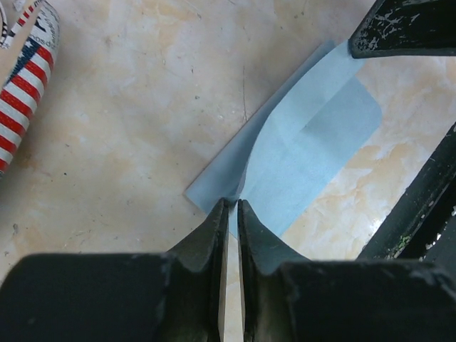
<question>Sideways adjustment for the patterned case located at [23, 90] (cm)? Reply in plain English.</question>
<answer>Close to 8.6 cm to the left.</answer>
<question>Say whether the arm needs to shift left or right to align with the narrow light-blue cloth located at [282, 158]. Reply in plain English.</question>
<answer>right</answer>
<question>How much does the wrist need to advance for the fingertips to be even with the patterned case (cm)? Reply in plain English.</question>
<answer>1.5 cm more.</answer>
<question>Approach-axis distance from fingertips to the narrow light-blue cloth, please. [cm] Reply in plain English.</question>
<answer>4.4 cm.</answer>
